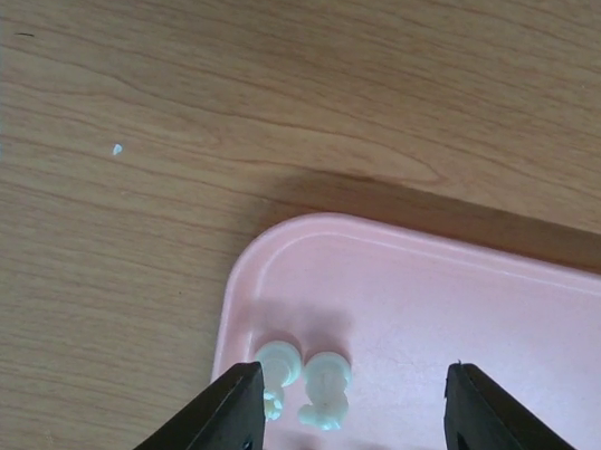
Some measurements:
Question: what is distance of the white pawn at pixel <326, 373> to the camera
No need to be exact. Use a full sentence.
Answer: Looking through the camera, the white pawn at pixel <326, 373> is about 16 cm away.

